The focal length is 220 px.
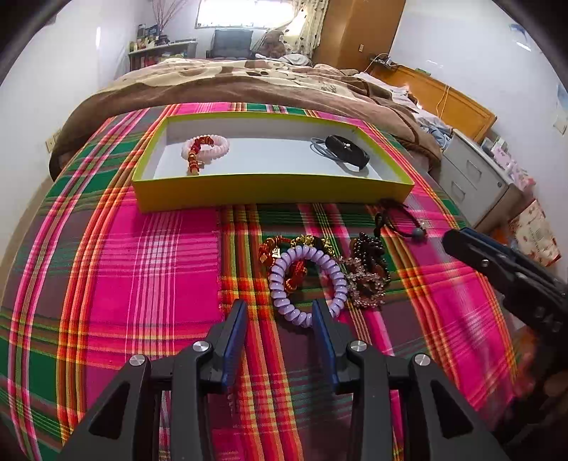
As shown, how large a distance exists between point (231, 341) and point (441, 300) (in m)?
0.185

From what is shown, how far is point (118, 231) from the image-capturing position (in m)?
0.141

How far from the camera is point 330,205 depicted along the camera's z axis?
203 millimetres

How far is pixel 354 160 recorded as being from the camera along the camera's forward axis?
0.243 m

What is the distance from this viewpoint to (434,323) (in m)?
0.143

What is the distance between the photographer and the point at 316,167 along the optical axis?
237 mm

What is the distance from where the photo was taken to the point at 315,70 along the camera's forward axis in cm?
104.2

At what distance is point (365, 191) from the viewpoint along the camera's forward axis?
19.7 cm

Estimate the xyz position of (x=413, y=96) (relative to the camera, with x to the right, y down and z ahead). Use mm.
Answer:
(1067, -1227, 1203)

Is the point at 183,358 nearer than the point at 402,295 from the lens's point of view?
Yes

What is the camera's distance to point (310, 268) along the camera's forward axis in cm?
15.5

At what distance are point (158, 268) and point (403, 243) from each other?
0.213 meters

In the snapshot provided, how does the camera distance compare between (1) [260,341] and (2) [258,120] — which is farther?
(2) [258,120]

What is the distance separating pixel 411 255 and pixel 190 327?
0.197 m

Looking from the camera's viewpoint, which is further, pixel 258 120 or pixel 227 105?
pixel 227 105

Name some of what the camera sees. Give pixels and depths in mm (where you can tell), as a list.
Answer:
- lilac spiral bracelet [308, 279]
- plaid cloth [124, 268]: 125 mm

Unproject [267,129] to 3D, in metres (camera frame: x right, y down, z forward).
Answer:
(-0.019, -0.160, 0.265)

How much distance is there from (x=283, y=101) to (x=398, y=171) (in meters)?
0.573
